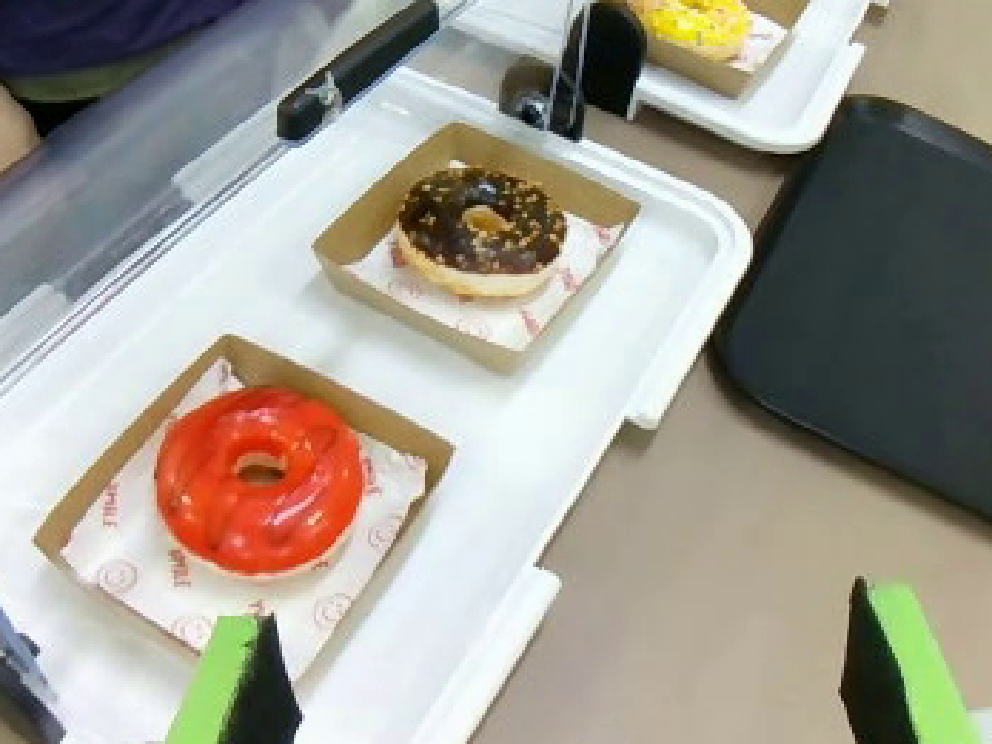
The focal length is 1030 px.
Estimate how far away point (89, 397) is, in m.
0.486
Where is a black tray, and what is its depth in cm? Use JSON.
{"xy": [933, 312], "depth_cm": 60.0}
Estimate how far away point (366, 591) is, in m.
0.423
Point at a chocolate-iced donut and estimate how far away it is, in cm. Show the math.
Pixel: (483, 232)
Edge pixels: (404, 206), (558, 258)
Size in pixels = sqrt((558 - 404)**2 + (258 - 206)**2) = 163 px
True size ~ 8.9 cm
Distance = focal length * true size / size in pixels = 1030 * 8.9 / 163 = 56.2 cm
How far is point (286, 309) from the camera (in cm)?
53.9
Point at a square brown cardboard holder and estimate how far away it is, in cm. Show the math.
Pixel: (352, 238)
Edge pixels: (371, 188), (590, 298)
Size in pixels = sqrt((590 - 371)**2 + (298 - 188)**2) = 245 px
True size ~ 13.8 cm
Distance = focal length * true size / size in pixels = 1030 * 13.8 / 245 = 58.0 cm
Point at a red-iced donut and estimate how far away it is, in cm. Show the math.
Pixel: (255, 474)
Edge pixels: (158, 483), (363, 483)
Size in pixels = 363 - 158 = 205 px
True size ~ 9.0 cm
Distance = focal length * true size / size in pixels = 1030 * 9.0 / 205 = 45.2 cm
